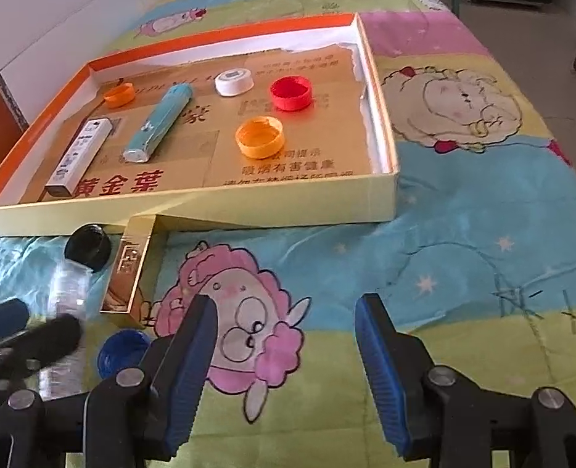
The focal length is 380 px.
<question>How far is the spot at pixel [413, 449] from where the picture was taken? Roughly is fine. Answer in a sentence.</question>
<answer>I'd say 63 millimeters.</answer>
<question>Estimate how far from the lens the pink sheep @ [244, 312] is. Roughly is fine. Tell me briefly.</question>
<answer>173 millimeters.</answer>
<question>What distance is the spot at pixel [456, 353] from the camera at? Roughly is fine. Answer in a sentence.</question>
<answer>I'd estimate 144 millimeters.</answer>
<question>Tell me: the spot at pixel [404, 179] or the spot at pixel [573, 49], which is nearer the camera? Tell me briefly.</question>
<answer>The spot at pixel [404, 179].</answer>
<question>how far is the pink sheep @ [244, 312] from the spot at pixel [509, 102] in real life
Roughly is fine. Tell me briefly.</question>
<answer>Just about 244 millimeters.</answer>
